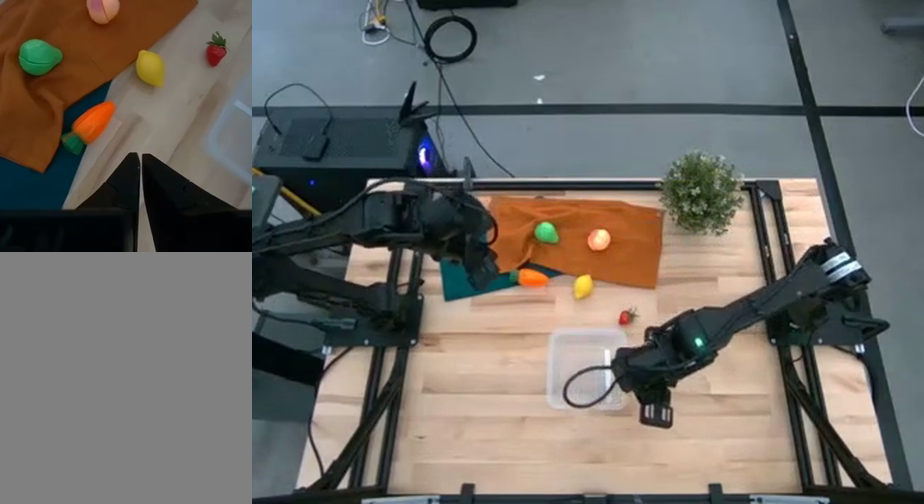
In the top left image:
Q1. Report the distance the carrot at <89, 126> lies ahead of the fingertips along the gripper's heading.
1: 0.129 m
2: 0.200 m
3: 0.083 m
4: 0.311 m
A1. 2

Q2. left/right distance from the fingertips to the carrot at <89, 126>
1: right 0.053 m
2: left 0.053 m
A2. 2

